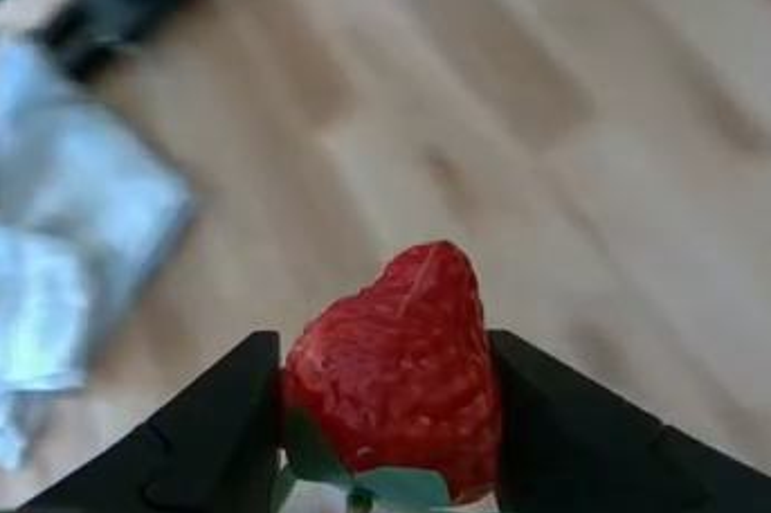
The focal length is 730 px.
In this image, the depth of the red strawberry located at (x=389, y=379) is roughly 9 centimetres.
